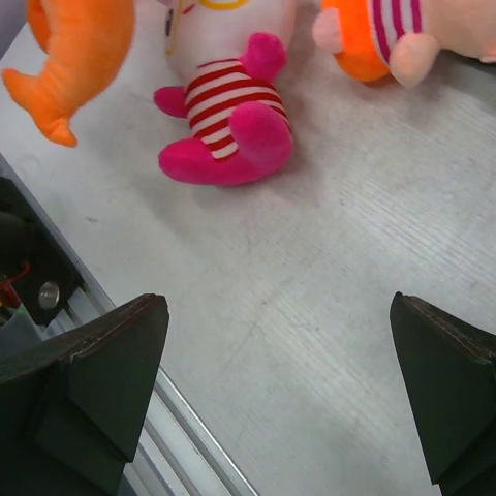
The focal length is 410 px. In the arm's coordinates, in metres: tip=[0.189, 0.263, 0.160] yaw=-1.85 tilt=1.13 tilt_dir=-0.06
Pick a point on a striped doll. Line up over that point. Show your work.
Striped doll: pixel (229, 62)
Going straight down, the gripper lands at: (367, 316)
Offset right in the picture ≈ -0.080 m
Offset up in the picture ≈ 0.186 m
Picture right, in the arm's axes = (cos(yaw), sin(yaw)) = (cos(-1.85), sin(-1.85)) = (-0.276, -0.961)
Picture up, in the arm's axes = (-sin(yaw), cos(yaw)) = (0.961, -0.276)
Move = offset right * picture right + offset up * picture up = -0.080 * (-0.276, -0.961) + 0.186 * (0.961, -0.276) = (0.201, 0.026) m
Target = tip + move = (0.189, 0.263) + (0.201, 0.026) = (0.390, 0.289) m
Distance to move = sqrt(0.201^2 + 0.026^2) = 0.203 m
Lined up before moving (within 0.02 m)? 0.203 >= 0.02, so no
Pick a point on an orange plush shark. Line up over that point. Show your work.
Orange plush shark: pixel (85, 35)
Going straight down, the gripper lands at: (367, 316)
Offset right in the picture ≈ -0.126 m
Offset up in the picture ≈ 0.159 m
Picture right, in the arm's axes = (cos(yaw), sin(yaw)) = (cos(-1.85), sin(-1.85)) = (-0.276, -0.961)
Picture up, in the arm's axes = (-sin(yaw), cos(yaw)) = (0.961, -0.276)
Move = offset right * picture right + offset up * picture up = -0.126 * (-0.276, -0.961) + 0.159 * (0.961, -0.276) = (0.188, 0.077) m
Target = tip + move = (0.189, 0.263) + (0.188, 0.077) = (0.377, 0.340) m
Distance to move = sqrt(0.188^2 + 0.077^2) = 0.203 m
Lined up before moving (within 0.02 m)? 0.203 >= 0.02, so no
